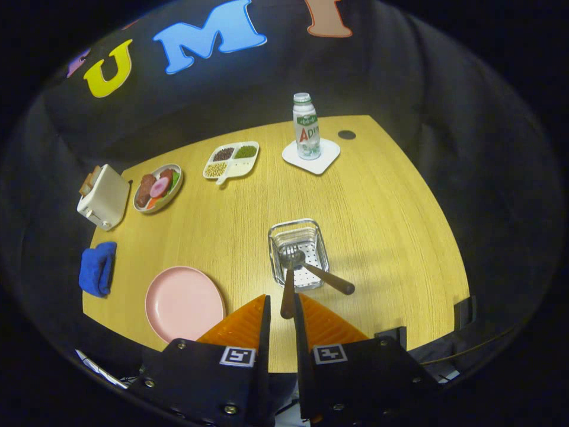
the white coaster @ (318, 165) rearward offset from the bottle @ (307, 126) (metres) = 0.07
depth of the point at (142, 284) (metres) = 0.34
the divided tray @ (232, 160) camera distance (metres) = 0.53
